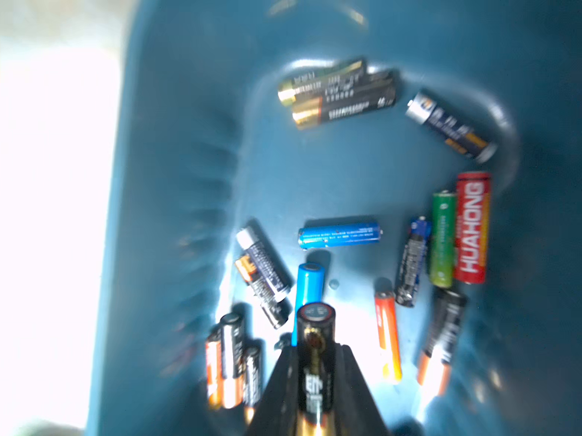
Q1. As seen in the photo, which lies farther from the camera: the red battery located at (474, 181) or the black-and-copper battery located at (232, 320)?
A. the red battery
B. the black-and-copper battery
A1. B

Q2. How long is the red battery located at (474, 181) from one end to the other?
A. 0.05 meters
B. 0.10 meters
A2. A

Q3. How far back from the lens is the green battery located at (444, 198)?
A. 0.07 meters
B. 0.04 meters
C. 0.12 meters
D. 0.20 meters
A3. C

